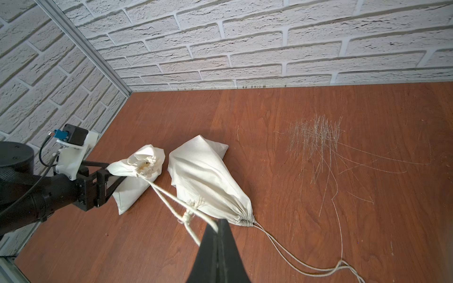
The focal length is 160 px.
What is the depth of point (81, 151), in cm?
30.4
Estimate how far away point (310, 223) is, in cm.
32.1
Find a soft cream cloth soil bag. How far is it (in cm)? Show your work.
Location: (205, 184)
Endpoints: (179, 199), (232, 177)
Size in the image = √((232 - 179)² + (199 - 177)²) = 57 px
Real size ≈ 12.8 cm
Distance from the camera = focal length · real size / size in the image = 160 · 12.8 / 57 = 35.9 cm
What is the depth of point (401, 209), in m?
0.293
